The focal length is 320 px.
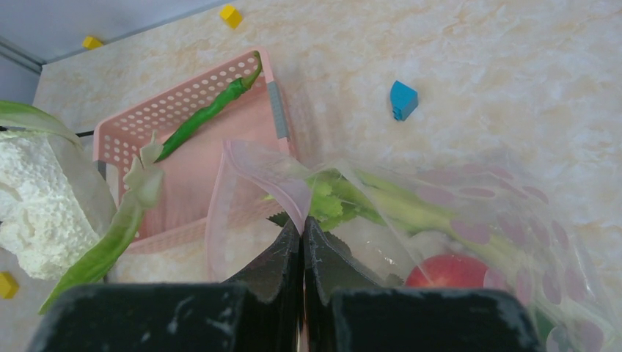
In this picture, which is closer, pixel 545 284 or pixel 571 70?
pixel 545 284

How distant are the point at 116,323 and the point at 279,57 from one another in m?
0.517

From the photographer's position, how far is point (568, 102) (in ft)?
1.137

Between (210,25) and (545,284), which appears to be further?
(210,25)

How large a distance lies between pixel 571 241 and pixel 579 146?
4.04 inches

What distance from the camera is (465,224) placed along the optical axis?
0.344 m

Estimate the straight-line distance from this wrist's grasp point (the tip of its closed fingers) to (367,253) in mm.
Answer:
239

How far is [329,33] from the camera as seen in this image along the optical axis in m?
0.484

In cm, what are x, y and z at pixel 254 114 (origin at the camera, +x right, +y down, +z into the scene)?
(-8.8, -9.9, 48.8)

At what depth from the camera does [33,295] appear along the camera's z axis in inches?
21.26

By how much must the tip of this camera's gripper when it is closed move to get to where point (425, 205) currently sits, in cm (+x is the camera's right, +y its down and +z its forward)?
(13.3, 1.1, 21.1)

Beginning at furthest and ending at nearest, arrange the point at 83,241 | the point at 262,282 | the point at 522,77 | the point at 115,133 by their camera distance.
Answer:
the point at 115,133 → the point at 522,77 → the point at 83,241 → the point at 262,282

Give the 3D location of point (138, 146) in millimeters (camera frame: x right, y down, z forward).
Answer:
(-291, -54, 530)

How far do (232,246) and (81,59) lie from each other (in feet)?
1.967

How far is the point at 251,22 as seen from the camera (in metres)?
0.548

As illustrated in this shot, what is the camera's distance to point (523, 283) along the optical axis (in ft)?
1.011

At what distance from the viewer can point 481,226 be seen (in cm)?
33.9

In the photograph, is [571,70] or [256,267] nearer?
[256,267]

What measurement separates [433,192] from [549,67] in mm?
198

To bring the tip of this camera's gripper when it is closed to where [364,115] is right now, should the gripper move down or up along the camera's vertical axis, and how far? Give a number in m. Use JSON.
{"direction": "up", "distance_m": 0.104}

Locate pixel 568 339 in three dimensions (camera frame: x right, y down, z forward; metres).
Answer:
(0.236, 0.147, 0.287)

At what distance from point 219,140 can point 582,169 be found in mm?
460

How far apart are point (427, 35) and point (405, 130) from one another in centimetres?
14.2

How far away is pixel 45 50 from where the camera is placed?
73.9 centimetres

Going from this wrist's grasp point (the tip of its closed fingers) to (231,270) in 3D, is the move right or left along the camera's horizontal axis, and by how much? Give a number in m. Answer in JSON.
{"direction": "left", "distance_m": 0.104}

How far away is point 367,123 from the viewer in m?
0.421

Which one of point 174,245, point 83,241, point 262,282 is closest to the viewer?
point 262,282
